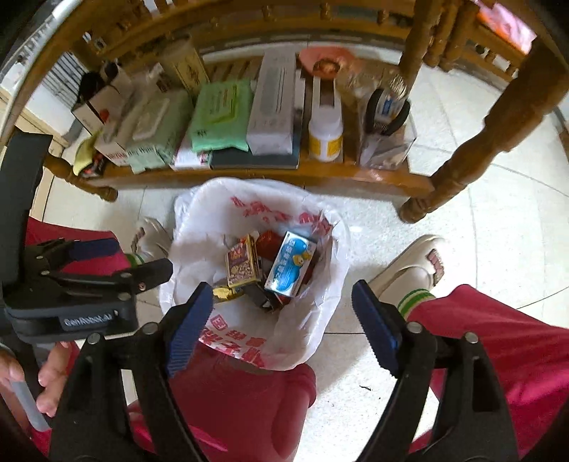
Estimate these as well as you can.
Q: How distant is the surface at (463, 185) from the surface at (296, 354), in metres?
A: 0.345 metres
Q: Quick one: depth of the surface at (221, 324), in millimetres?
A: 295 millimetres
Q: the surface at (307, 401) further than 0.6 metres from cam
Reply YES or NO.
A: NO
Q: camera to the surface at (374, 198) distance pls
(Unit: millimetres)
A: 493 millimetres
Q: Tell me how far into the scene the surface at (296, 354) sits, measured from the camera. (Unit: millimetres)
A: 233 millimetres
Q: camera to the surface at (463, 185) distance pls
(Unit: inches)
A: 9.9 inches
